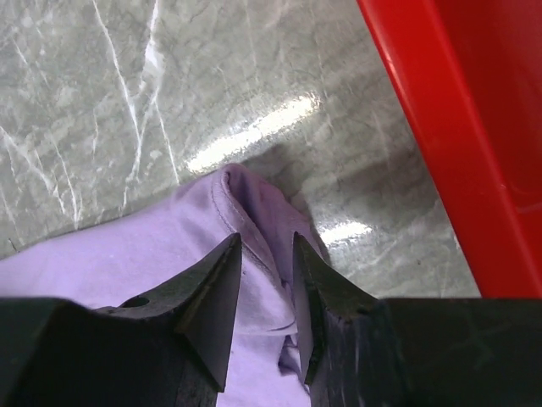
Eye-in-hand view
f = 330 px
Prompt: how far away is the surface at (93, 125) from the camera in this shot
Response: Approx. 21.6 cm

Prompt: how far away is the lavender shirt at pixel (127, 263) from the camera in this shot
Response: Approx. 23.0 cm

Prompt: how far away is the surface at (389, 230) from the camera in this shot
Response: Approx. 16.9 cm

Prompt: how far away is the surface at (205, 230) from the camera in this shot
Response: Approx. 18.2 cm

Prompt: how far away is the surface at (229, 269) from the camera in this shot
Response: Approx. 12.3 cm

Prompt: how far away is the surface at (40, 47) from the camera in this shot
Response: Approx. 21.0 cm

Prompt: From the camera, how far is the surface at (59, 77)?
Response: Approx. 21.3 cm

